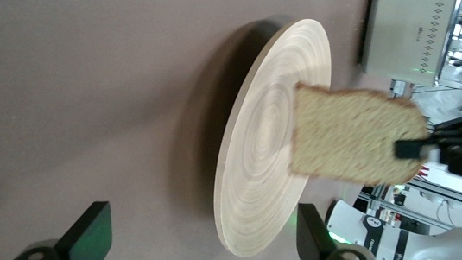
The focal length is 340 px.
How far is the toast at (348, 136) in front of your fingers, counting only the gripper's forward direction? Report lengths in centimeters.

~23.2 cm

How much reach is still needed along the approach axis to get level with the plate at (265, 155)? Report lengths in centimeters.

~28.2 cm

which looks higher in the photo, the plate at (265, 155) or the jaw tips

the plate at (265, 155)

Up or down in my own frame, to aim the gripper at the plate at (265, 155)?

down

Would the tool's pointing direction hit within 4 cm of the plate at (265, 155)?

no

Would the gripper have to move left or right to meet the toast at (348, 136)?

right

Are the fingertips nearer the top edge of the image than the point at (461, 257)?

yes

